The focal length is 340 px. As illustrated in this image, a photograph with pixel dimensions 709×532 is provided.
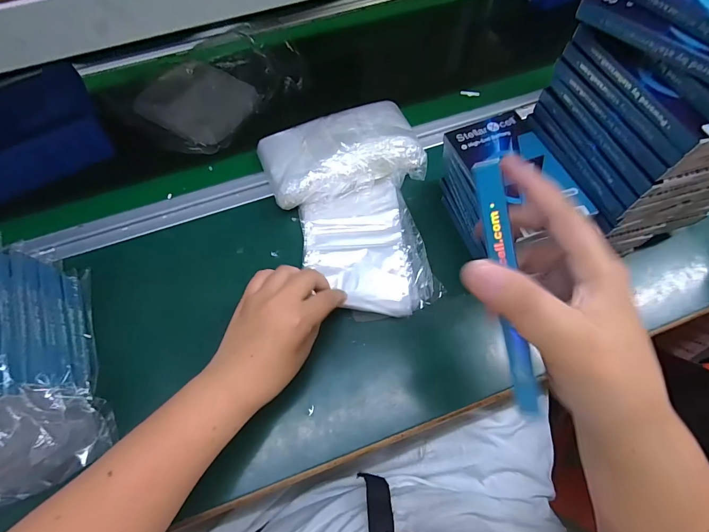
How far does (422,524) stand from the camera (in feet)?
1.010

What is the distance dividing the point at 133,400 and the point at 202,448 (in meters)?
0.130

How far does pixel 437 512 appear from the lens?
12.67 inches

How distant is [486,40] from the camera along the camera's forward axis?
73.1 cm

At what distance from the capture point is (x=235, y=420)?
25.4cm

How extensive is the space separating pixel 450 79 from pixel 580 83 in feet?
2.019

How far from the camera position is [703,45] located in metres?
0.201

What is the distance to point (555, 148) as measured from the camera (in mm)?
313

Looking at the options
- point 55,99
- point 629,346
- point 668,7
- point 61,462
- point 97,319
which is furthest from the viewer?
point 55,99

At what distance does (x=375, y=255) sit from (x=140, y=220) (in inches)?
11.47

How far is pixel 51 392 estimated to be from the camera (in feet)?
0.873

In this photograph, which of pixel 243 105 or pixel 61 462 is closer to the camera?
pixel 61 462

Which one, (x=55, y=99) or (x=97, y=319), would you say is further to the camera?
(x=55, y=99)

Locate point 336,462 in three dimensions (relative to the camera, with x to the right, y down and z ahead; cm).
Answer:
(-1.5, 16.7, 29.0)

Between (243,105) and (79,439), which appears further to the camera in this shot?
(243,105)

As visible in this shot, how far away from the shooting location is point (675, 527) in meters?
0.182

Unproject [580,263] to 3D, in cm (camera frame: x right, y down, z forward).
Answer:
(11.7, -0.2, 17.7)

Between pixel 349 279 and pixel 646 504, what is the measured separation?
26.8cm

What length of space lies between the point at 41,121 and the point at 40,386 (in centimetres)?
37.2

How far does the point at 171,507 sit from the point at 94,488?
0.173 ft

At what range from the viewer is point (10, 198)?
1.378ft

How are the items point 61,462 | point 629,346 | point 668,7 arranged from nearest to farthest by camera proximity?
1. point 629,346
2. point 668,7
3. point 61,462

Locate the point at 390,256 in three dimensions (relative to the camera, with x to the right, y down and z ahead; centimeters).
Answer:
(3.8, -1.0, 36.6)
